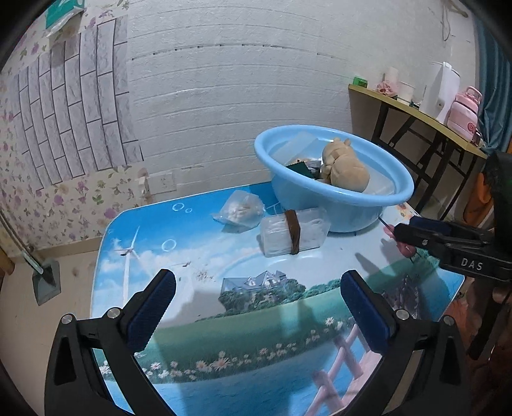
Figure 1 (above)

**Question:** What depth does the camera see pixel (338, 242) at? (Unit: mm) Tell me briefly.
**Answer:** About 261 millimeters.

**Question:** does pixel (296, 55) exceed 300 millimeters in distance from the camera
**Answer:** Yep.

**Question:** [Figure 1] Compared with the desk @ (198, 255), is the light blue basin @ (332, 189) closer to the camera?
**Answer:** Yep.

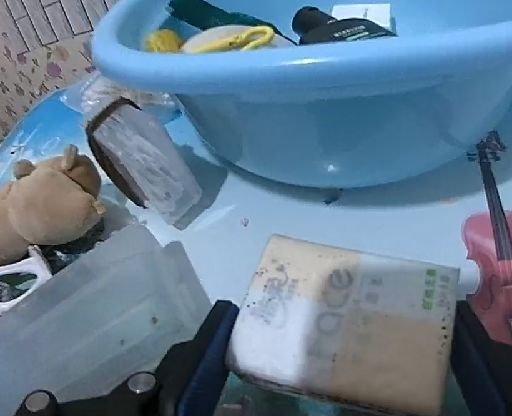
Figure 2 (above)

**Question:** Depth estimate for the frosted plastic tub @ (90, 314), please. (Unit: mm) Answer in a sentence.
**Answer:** I'd estimate 141 millimeters.

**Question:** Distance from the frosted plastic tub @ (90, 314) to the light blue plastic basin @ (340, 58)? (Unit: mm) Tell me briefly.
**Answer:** About 130 millimeters, straight-line.

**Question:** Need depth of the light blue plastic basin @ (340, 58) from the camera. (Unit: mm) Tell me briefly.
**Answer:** 85 millimeters from the camera.

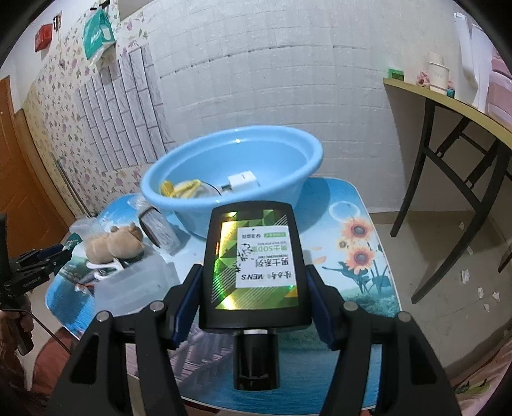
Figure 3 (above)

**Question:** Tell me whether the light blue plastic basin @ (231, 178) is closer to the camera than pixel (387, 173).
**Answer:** Yep.

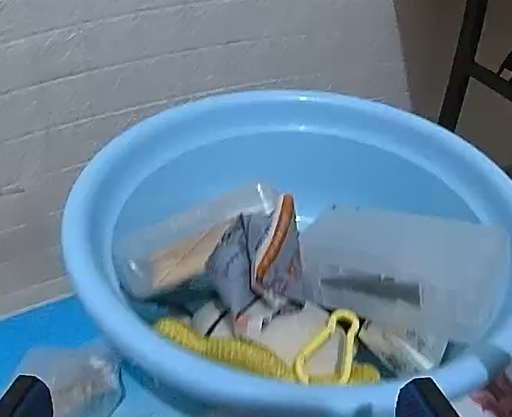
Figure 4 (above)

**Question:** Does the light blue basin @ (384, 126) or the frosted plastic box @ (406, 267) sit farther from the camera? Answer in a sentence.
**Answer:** It would be the light blue basin.

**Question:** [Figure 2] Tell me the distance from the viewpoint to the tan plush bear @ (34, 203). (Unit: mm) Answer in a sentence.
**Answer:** The depth is 179 millimeters.

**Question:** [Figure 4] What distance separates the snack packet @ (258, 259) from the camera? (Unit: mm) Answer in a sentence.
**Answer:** I'd say 191 millimeters.

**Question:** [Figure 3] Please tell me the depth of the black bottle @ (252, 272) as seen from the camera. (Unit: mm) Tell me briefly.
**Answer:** Around 106 millimeters.

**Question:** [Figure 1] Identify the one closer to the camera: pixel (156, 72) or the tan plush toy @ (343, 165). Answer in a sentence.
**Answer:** I'd say the tan plush toy @ (343, 165).

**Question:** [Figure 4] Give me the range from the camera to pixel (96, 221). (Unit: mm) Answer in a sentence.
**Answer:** I'd say 241 millimeters.

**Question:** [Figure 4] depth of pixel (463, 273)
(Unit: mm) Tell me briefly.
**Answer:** 205 millimeters, roughly.

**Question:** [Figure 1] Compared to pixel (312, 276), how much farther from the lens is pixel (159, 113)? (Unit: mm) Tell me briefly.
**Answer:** 346 millimeters behind.

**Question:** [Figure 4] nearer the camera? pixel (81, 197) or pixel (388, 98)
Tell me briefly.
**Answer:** pixel (81, 197)

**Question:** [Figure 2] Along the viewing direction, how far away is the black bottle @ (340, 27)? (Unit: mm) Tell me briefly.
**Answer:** Estimated at 216 millimeters.

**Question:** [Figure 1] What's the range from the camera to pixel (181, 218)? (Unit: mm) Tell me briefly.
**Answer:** 289 millimeters.

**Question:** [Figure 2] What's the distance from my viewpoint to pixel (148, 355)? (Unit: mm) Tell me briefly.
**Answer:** About 125 millimeters from the camera.

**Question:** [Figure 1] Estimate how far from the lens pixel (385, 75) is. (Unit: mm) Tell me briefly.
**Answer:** 629 millimeters.

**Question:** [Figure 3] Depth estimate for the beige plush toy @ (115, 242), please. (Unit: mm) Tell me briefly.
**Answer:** Looks like 225 millimeters.

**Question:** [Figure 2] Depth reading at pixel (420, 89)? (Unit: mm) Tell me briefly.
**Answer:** About 108 millimeters.

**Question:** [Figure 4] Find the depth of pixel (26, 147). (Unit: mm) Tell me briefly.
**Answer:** Roughly 674 millimeters from the viewpoint.

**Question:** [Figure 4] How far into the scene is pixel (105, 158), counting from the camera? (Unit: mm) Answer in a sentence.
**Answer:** That's 271 millimeters.

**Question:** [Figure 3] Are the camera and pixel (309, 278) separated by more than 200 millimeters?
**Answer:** Nope.

